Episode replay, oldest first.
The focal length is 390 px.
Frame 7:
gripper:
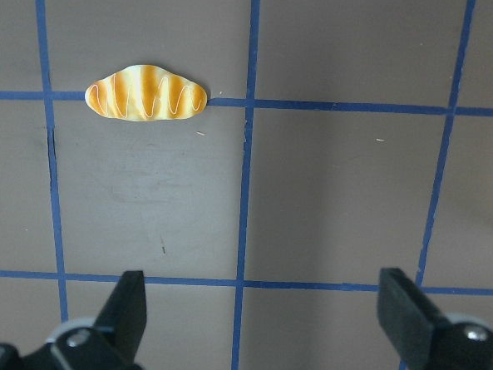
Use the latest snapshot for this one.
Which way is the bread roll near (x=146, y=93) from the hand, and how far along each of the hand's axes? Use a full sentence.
Relative to the gripper's fingertips, the bread roll near (x=146, y=93) is positioned 4.4 inches left, 3.1 inches up and 11.1 inches forward.
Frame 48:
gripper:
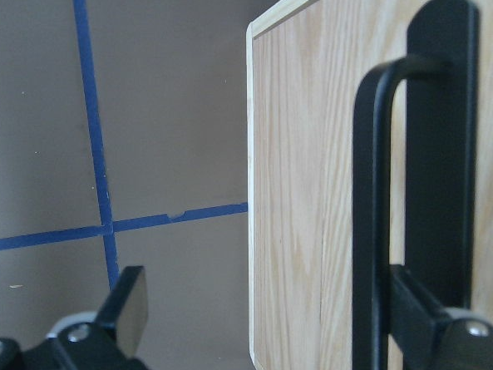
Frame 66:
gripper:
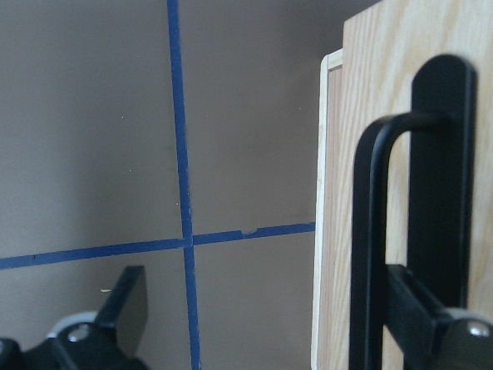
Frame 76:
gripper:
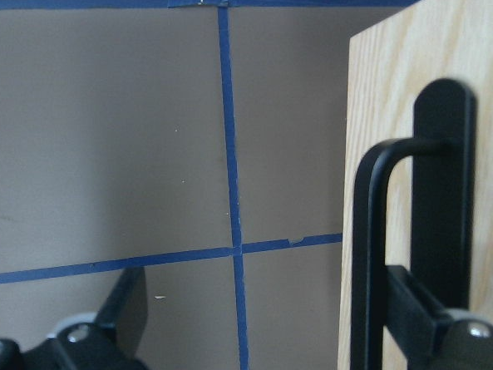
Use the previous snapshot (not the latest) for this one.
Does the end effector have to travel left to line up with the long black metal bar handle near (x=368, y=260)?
No
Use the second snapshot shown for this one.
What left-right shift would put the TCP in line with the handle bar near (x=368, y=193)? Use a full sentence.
Seen from the wrist camera, the handle bar near (x=368, y=193) is offset from the fingertips by 1.4 inches right.
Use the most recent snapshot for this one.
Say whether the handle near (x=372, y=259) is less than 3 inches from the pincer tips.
Yes
